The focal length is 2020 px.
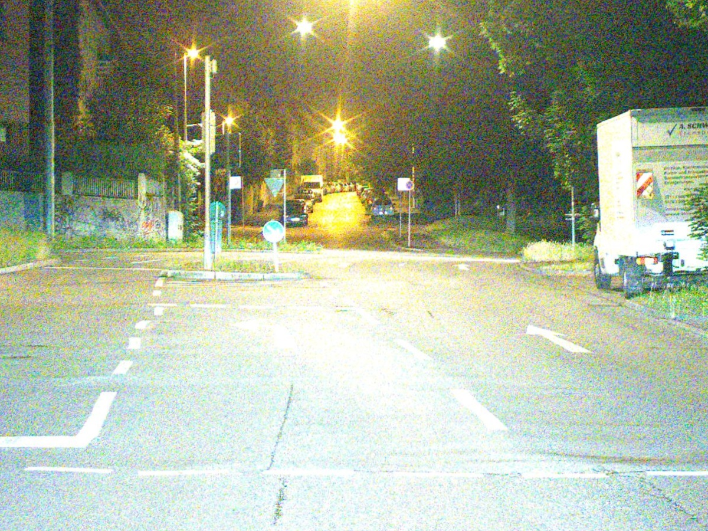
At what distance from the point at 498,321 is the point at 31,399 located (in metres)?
12.0

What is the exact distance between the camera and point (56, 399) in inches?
615

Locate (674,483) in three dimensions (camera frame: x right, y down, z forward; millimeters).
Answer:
(1778, 1201, 11233)

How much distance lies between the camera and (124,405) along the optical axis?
15217 millimetres

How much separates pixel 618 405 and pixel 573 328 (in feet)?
33.3

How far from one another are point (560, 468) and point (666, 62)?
31.4 metres

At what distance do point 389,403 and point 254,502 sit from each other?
212 inches

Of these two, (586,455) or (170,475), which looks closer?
(170,475)

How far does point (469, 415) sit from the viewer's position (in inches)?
586

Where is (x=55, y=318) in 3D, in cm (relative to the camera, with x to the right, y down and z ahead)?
(-376, 66, 2549)

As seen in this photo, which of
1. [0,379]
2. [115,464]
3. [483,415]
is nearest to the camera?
[115,464]

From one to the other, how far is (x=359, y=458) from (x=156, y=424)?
7.35 ft

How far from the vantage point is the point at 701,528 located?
969 centimetres

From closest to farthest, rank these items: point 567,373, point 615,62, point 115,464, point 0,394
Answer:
point 115,464
point 0,394
point 567,373
point 615,62

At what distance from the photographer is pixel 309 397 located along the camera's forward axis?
1605cm

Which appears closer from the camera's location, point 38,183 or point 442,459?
point 442,459

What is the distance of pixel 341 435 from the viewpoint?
13.5m

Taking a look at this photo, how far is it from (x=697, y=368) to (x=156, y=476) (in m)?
9.33

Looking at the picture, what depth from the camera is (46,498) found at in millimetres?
10462

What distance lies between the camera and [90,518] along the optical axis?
979cm

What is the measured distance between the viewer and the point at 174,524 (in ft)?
32.2

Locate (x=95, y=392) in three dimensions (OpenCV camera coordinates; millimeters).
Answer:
(-2066, 1011, 16203)
